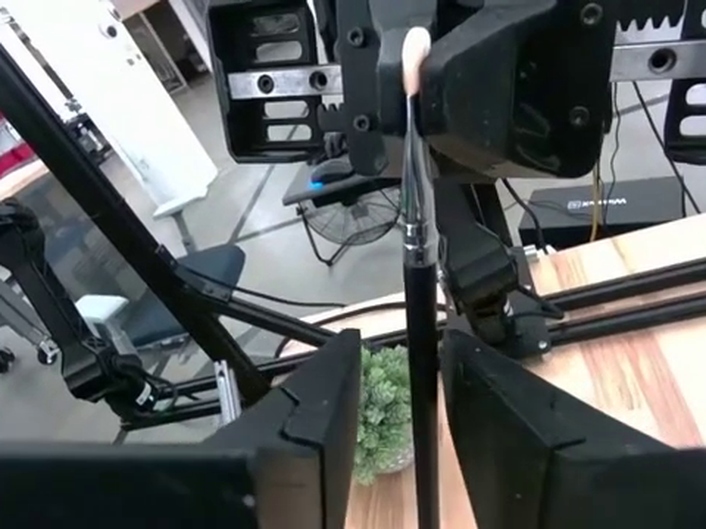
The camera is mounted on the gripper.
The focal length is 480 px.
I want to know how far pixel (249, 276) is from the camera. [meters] 2.868
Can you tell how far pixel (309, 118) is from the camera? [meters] 0.184
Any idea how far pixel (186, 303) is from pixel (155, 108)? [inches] 147.2
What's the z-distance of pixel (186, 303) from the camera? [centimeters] 61.3
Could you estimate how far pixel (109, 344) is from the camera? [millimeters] 761
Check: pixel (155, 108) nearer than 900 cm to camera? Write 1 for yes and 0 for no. 1
